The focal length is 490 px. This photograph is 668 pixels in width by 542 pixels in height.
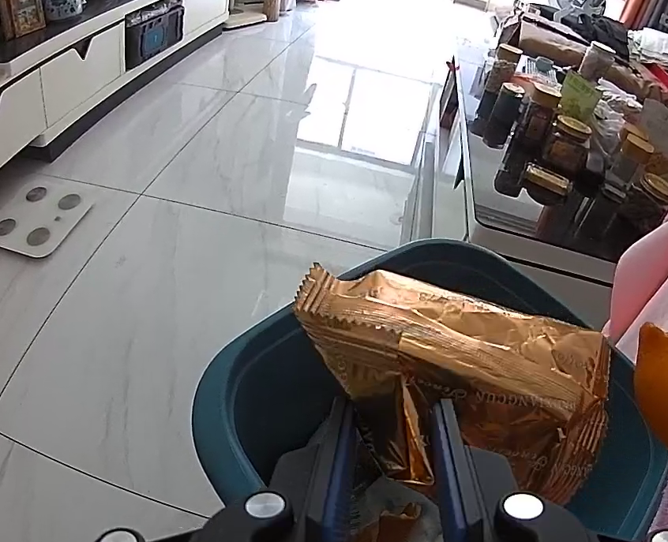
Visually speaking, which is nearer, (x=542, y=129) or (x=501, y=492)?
(x=501, y=492)

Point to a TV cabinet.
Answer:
(69, 73)

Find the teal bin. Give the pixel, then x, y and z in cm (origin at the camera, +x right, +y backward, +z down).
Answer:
(235, 405), at (-4.3, -19.8, 5.6)

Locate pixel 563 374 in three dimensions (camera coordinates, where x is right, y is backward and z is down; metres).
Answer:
(0.065, -0.125, 0.029)

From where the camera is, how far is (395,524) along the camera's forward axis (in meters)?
0.262

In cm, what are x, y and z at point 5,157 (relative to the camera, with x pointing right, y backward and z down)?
(-97.8, -116.4, -33.9)

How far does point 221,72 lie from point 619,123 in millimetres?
1718

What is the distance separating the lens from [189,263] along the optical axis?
1.171 meters

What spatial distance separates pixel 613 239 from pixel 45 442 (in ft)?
3.926

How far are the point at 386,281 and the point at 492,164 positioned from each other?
0.970m

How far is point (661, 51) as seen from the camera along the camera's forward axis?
7.026 feet

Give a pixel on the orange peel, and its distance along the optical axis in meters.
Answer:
[661, 390], 0.125 meters

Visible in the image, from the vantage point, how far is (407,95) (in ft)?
7.177

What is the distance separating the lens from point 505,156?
1.046m

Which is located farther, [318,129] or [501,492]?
[318,129]

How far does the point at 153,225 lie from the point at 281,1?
220.8 cm

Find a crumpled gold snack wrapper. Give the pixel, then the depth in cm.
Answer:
(464, 366), 12.0 cm

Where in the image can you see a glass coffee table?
(553, 217)

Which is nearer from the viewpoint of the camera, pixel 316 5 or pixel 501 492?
pixel 501 492

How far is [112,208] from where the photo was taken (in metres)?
1.272

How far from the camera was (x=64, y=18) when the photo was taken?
50.97 inches

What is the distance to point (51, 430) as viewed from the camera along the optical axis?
0.792 m
